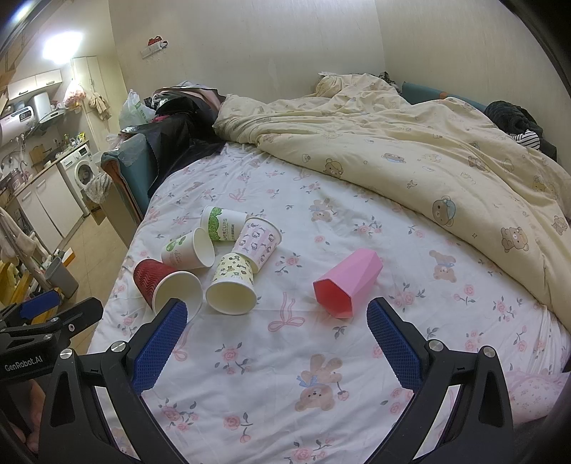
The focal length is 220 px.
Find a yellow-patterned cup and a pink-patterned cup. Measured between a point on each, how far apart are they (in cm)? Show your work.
Yellow-patterned cup: at (231, 293), depth: about 28.4 cm
Pink-patterned cup: at (258, 239), depth: about 33.9 cm
Offset across the image: about 8.0 cm
Depth offset = 33.9 - 28.4 = 5.5 cm
Straight-line distance = sqrt(offset across the image^2 + depth offset^2) = sqrt(8.0^2 + 5.5^2) = 9.7 cm
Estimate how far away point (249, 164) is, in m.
0.675
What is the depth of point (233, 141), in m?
0.948
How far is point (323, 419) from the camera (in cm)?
17.1
